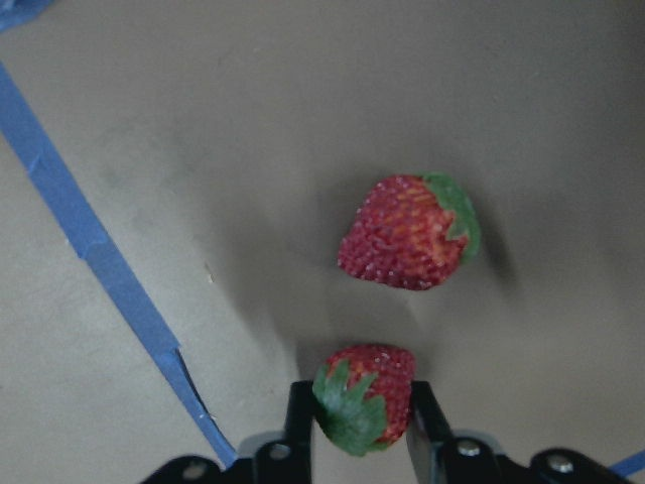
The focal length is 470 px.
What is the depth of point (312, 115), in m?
0.131
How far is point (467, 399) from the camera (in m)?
0.171
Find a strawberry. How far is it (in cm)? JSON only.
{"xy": [415, 229], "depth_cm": 11.8}
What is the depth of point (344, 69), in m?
0.128
